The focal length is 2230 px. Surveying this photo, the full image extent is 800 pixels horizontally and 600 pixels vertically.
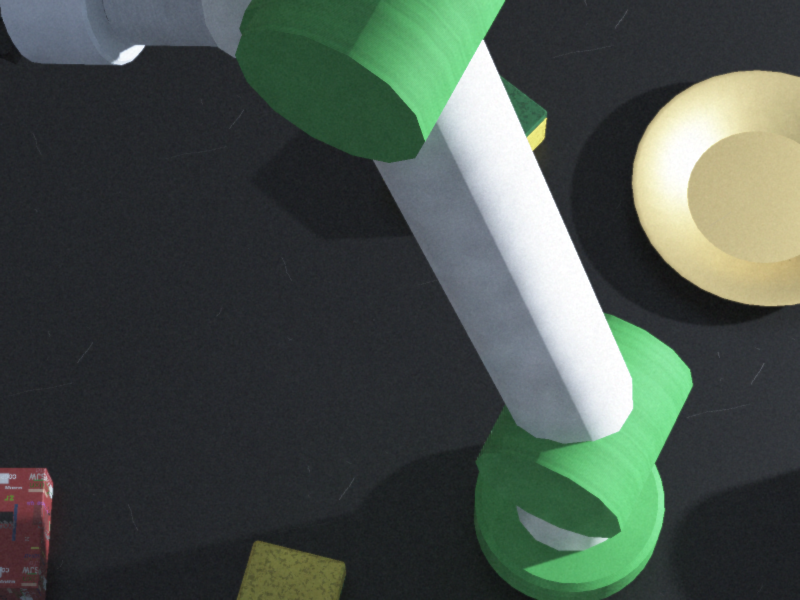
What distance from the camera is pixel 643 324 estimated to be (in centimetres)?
138.0

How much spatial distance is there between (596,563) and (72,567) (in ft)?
1.01

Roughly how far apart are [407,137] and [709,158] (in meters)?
0.58

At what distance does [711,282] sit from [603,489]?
27.5 centimetres

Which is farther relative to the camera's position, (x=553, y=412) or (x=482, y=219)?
(x=553, y=412)

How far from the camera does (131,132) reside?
1.44 meters

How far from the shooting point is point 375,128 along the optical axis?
34.77 inches

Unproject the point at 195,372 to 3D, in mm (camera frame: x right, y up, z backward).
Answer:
(-126, -45, -1370)

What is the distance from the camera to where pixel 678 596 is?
1.31 meters

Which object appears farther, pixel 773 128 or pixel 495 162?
pixel 773 128

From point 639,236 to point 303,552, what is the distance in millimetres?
298

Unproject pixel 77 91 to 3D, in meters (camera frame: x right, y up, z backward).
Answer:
(-0.209, 0.135, -1.449)

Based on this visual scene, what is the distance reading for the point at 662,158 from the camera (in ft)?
4.63

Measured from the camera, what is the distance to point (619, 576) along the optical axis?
128.3cm

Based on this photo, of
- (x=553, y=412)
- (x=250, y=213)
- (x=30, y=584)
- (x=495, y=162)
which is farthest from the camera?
(x=250, y=213)

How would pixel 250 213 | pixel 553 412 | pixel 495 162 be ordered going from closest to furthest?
pixel 495 162 < pixel 553 412 < pixel 250 213

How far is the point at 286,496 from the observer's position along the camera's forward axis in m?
1.34

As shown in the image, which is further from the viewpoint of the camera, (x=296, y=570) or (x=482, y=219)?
(x=296, y=570)

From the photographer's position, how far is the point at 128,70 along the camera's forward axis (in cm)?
145.4

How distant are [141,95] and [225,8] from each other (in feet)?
1.51

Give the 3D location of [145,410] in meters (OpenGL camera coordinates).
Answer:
(-0.155, -0.067, -1.360)

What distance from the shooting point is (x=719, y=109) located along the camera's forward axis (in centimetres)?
142.6

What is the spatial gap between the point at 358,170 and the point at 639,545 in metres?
0.31
